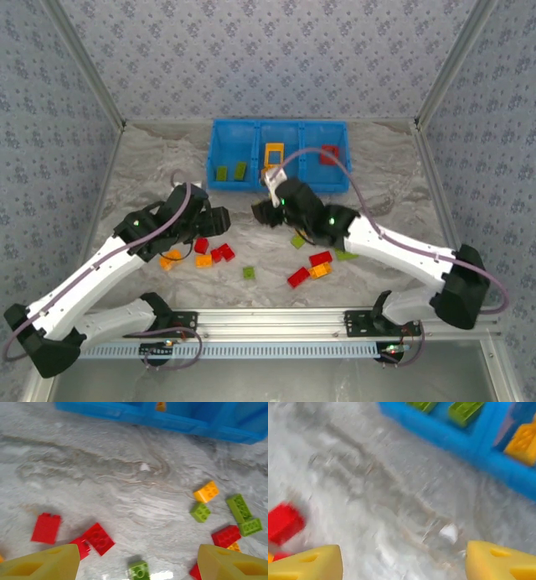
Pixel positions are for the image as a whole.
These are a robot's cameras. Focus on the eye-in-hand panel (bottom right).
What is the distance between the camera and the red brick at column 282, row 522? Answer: roughly 0.313 meters
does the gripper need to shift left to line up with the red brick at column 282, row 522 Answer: yes
